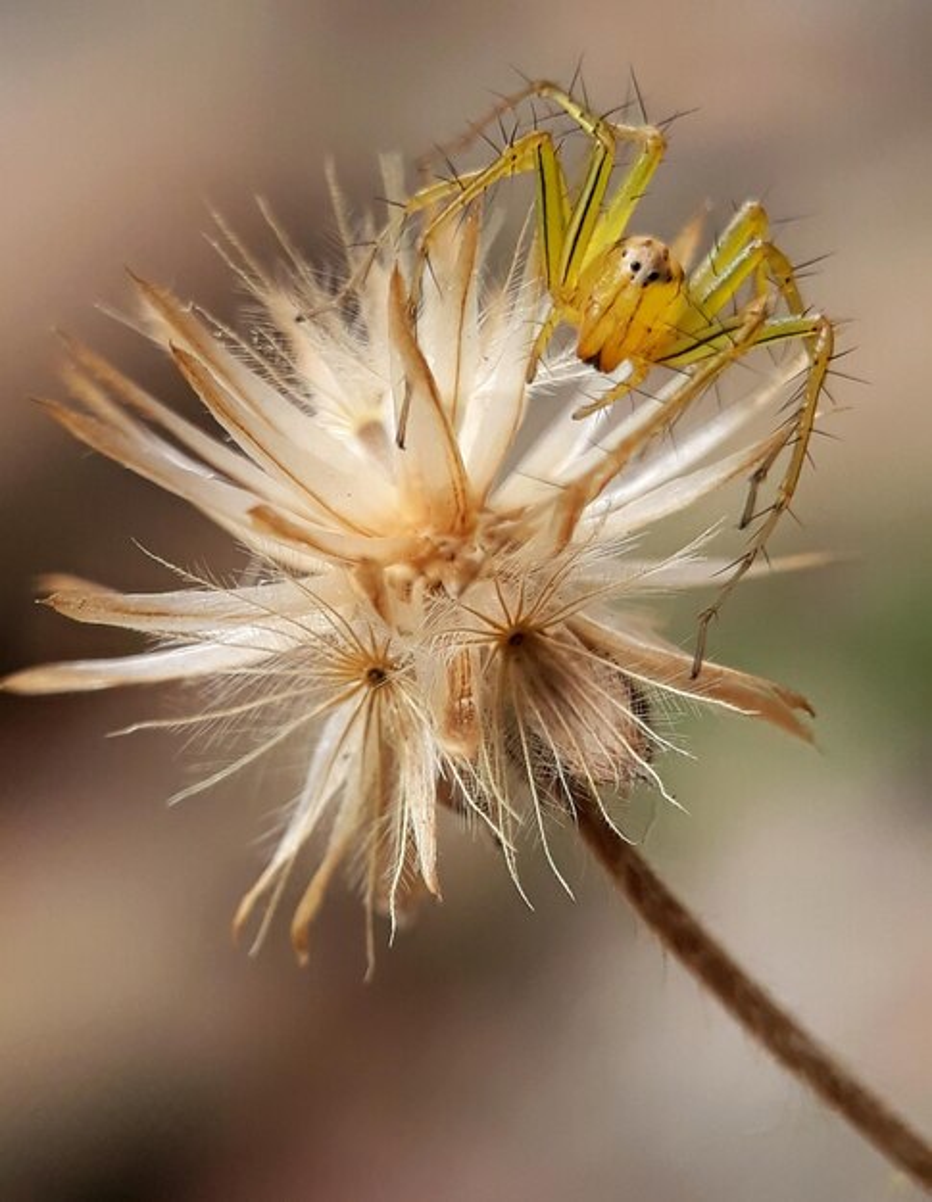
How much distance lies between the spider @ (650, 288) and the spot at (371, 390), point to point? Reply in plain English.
Approximately 0.7cm.
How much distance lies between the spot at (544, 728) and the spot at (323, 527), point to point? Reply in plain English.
Approximately 0.7cm.
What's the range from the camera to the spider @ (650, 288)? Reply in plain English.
Somewhere near 5.0cm.
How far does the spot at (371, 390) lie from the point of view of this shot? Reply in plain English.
That's 5.1cm.
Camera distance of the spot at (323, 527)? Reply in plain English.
Around 4.8cm.
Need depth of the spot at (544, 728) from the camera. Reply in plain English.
About 4.6cm.
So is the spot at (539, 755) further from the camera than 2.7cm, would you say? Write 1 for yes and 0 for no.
1
